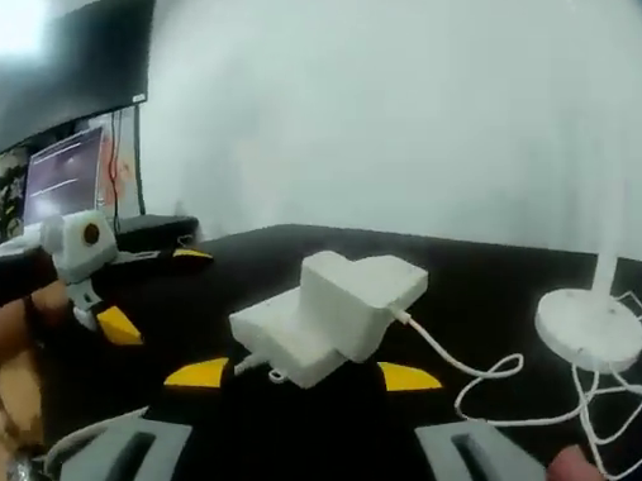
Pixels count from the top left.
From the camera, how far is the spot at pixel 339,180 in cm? 71.8
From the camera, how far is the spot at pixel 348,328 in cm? 16.1
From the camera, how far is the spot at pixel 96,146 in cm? 45.9
